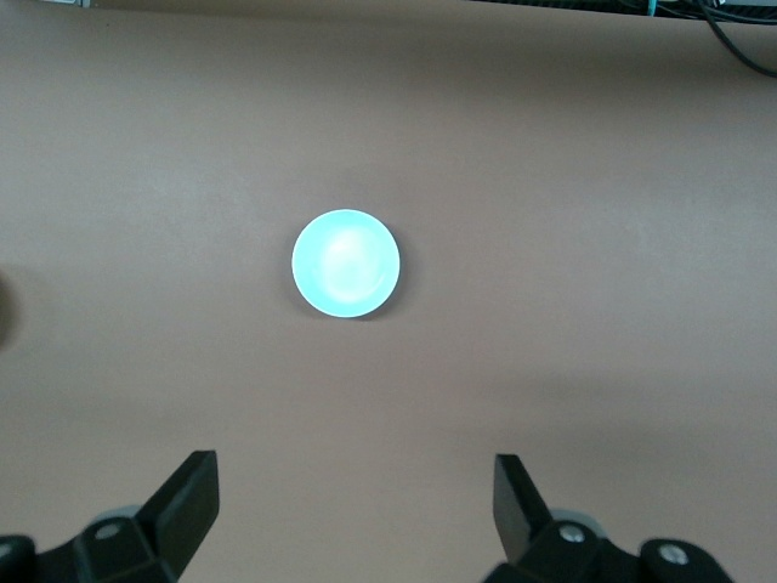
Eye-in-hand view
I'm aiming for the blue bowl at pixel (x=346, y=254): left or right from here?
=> Left.
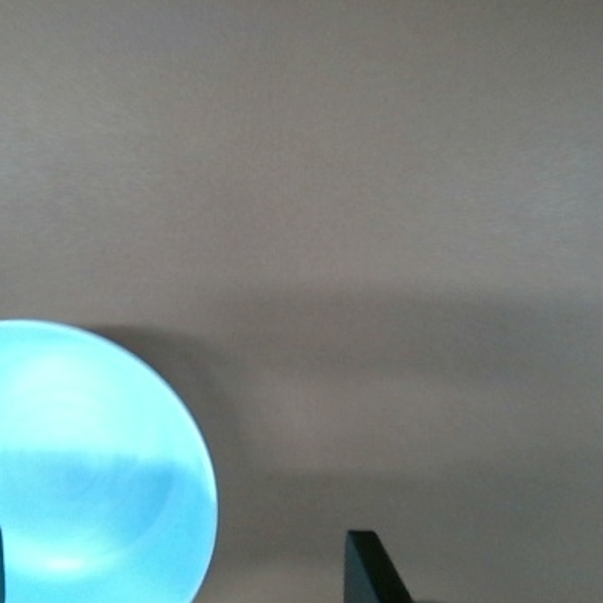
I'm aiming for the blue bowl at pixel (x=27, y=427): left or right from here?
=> Left.
